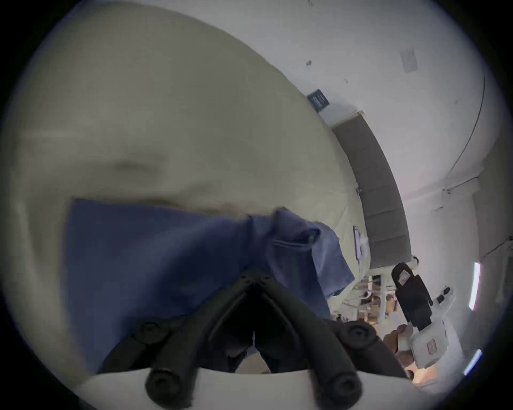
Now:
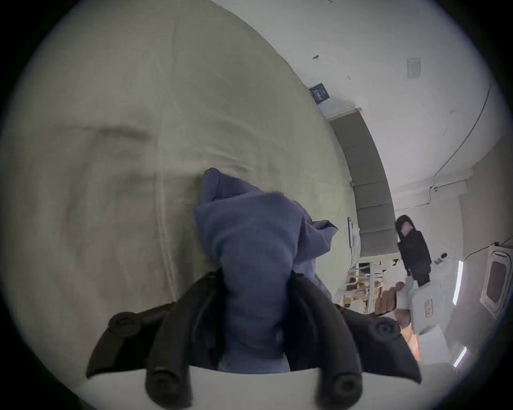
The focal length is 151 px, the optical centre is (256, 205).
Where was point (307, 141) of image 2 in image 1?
[288, 139]
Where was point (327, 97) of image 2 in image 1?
[327, 103]
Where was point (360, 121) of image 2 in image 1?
[363, 124]
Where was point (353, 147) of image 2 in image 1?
[357, 152]
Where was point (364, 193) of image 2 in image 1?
[372, 199]
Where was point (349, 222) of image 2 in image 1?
[356, 231]
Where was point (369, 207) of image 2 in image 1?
[378, 214]
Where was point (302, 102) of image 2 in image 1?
[291, 105]
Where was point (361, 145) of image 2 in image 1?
[366, 149]
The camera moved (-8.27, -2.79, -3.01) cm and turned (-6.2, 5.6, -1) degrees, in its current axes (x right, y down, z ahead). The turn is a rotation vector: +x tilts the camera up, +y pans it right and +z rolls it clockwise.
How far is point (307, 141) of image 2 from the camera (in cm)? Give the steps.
In image 1: (288, 139)
Lens distortion: too large to triangulate
Depth ≈ 35.4 cm
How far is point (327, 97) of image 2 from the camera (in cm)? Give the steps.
In image 1: (327, 103)
Lens distortion: too large to triangulate
Depth ≈ 91.5 cm
